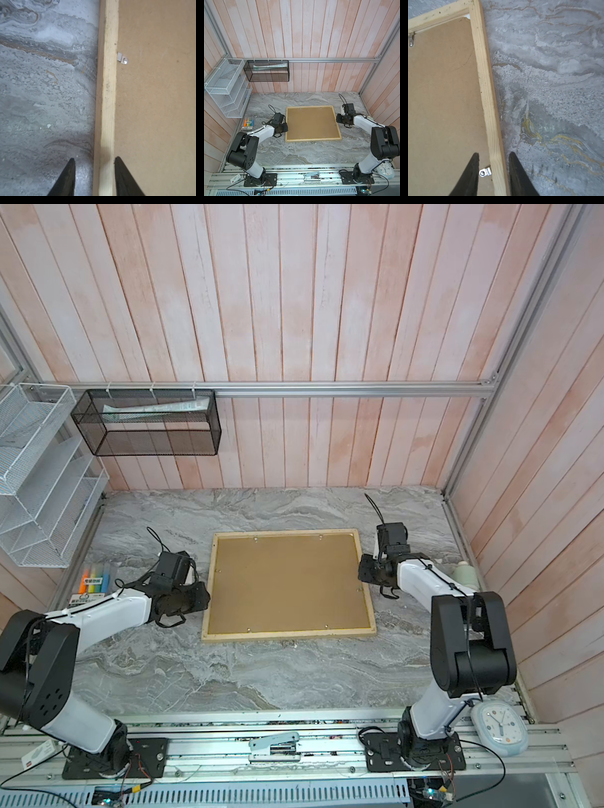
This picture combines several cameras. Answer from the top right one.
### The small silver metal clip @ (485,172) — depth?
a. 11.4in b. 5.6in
b. 5.6in

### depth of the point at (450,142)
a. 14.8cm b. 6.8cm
a. 14.8cm

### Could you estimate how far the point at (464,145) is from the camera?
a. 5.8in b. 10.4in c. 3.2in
a. 5.8in

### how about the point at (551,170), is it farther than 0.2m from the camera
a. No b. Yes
a. No

